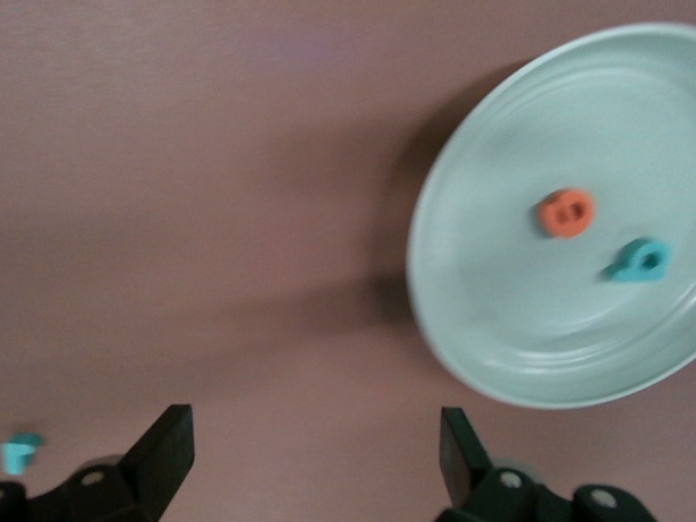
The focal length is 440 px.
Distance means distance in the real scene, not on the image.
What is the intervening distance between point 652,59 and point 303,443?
28.1 centimetres

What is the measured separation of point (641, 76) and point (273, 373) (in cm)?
24.5

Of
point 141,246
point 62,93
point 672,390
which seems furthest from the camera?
point 672,390

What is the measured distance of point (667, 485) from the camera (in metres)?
0.319

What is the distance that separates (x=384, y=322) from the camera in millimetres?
254

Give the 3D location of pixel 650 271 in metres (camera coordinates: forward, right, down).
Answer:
(0.241, 0.168, 0.006)

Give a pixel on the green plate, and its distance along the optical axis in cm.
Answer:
(518, 325), 25.3 cm

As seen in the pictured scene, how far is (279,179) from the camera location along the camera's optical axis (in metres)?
0.220

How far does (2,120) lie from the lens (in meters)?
0.201

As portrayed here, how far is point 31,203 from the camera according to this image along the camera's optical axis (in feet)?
0.707

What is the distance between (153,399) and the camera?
263 mm

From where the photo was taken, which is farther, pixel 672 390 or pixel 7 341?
pixel 672 390

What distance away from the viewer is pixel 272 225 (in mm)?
228

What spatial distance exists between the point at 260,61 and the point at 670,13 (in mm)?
194

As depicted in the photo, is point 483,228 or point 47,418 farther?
point 47,418

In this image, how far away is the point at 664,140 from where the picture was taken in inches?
8.65

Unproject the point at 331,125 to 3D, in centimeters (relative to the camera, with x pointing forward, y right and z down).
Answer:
(21.2, -0.8, -6.6)

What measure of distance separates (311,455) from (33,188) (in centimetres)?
22.1
